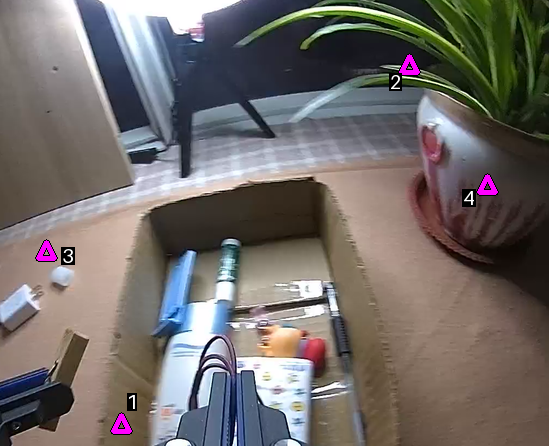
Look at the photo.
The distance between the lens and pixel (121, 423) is 0.170 meters.
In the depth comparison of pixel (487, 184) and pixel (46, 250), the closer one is pixel (487, 184).
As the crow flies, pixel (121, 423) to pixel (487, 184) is 0.312 meters.
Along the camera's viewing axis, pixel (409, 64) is 0.532 meters out.
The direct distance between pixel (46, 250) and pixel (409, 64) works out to 0.660 meters.
